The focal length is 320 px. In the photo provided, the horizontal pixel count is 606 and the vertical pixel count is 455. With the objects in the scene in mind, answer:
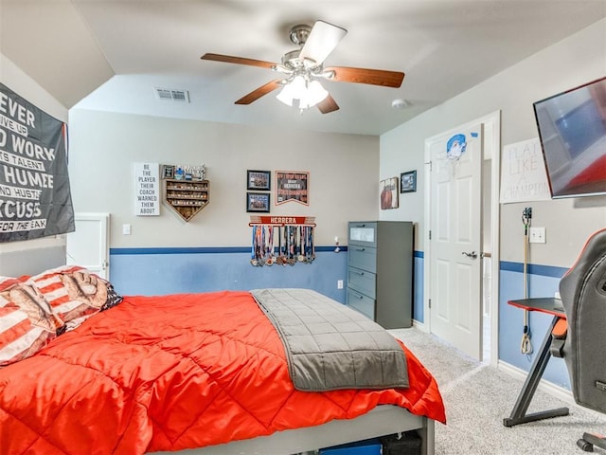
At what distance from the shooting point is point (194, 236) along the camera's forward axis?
3.91m

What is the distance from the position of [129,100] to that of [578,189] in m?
3.87

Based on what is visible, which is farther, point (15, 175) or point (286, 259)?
point (286, 259)

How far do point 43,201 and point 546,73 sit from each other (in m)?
3.56

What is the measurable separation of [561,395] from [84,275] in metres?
3.24

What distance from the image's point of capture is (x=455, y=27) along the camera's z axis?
2.04m

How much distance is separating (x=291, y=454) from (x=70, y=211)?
230cm

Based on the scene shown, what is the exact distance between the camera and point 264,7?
1854 mm

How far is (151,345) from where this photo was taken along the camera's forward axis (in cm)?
149

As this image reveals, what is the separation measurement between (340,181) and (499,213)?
214 cm

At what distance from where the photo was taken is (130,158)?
3711mm

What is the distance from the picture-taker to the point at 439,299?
337 cm

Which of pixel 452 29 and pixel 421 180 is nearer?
pixel 452 29

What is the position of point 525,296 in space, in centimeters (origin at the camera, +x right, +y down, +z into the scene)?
(169, 52, 244)

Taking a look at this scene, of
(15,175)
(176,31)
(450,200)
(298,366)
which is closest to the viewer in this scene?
(298,366)

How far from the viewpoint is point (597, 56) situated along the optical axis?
202cm

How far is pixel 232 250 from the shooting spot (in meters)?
4.02

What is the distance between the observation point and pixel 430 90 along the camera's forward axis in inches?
118

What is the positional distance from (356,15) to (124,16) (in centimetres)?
142

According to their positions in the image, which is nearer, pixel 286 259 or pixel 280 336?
pixel 280 336

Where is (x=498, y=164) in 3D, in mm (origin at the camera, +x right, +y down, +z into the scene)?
(1624, -523, 2668)

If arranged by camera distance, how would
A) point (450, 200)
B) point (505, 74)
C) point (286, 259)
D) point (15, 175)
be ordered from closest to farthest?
point (15, 175) → point (505, 74) → point (450, 200) → point (286, 259)

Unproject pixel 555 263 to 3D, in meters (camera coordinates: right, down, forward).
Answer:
(1.76, 0.25, 2.24)
